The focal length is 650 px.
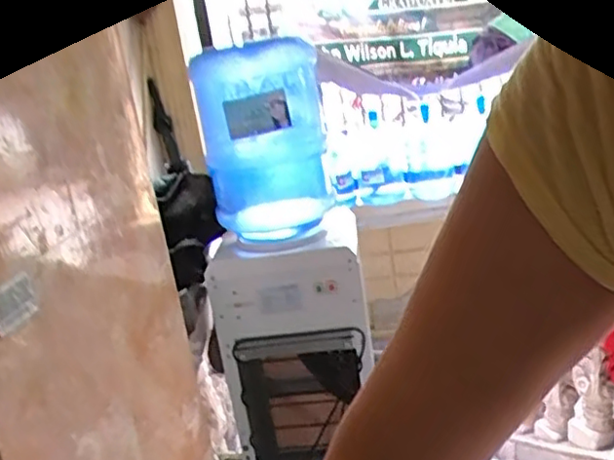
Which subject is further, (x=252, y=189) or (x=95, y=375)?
(x=252, y=189)

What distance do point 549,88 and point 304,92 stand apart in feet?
3.693

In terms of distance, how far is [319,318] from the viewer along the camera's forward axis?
1296mm

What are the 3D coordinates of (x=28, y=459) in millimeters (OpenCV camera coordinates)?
(-230, 190, 538)

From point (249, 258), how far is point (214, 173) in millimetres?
190

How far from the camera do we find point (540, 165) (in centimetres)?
26.0

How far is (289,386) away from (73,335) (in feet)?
3.192

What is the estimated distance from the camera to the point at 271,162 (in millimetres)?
1350

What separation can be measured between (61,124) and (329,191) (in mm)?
732

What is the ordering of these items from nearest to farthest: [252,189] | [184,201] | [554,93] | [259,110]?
[554,93], [259,110], [252,189], [184,201]

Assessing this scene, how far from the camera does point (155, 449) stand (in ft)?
2.561

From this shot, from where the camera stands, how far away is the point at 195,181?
5.367ft

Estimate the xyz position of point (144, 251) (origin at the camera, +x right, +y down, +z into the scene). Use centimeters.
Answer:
(-20.2, 2.7, 81.0)

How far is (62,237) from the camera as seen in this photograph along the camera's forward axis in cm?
64.3

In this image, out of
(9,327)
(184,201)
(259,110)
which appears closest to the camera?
(9,327)

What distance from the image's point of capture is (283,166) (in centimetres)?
135.0

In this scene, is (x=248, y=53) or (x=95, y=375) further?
(x=248, y=53)

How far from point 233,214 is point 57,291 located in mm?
788

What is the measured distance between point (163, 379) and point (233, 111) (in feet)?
1.898

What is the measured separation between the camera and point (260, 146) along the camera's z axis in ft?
4.454

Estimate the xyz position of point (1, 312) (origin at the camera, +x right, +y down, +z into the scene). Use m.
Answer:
(-0.246, 0.066, 0.524)

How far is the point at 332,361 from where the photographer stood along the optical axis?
1344 mm

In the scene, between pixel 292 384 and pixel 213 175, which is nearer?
pixel 213 175
